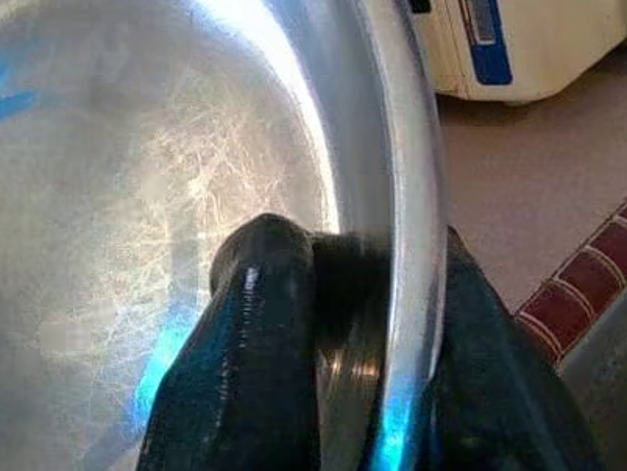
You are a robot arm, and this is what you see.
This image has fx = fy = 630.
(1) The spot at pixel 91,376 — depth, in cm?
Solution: 12.3 centimetres
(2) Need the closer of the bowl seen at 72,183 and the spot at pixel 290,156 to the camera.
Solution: The spot at pixel 290,156
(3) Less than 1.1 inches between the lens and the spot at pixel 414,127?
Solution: No
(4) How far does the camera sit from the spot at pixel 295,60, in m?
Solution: 0.104 metres
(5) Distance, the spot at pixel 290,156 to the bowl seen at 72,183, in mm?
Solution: 56 millimetres
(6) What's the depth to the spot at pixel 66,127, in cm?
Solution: 13.7 centimetres
